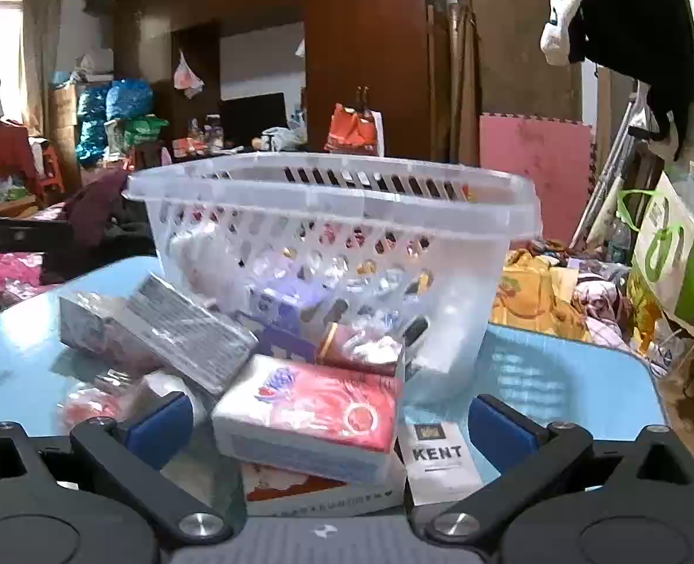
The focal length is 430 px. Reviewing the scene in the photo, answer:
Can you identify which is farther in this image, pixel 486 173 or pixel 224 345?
pixel 486 173

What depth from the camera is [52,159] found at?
291.9cm

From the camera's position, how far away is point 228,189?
239mm

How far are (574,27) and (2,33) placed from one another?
3.937 meters

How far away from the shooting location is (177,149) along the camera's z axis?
3.015 metres

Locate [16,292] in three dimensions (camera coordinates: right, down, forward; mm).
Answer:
(-990, 24, 1035)

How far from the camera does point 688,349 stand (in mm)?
675

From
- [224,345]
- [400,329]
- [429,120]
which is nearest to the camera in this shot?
[224,345]

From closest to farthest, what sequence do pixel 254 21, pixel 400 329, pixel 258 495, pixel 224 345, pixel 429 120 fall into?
pixel 258 495, pixel 224 345, pixel 400 329, pixel 429 120, pixel 254 21

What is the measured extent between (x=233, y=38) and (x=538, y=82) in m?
2.307

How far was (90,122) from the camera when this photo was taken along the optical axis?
2.821m

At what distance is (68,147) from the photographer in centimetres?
293.7

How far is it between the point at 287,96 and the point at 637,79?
100.80 inches

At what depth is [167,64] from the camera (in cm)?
284.6

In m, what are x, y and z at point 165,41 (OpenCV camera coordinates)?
(-1.378, -1.870, 2.782)

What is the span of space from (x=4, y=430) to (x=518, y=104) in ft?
9.482

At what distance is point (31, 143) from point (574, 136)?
3904 millimetres

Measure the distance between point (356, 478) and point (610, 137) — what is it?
2.765 m

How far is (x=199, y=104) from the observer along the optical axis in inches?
122.40

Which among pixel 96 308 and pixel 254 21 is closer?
pixel 96 308

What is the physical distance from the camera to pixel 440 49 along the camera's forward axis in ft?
7.362

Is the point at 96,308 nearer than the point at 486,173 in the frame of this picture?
Yes

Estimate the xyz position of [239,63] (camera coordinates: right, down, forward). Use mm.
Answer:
(-834, -1735, 3070)
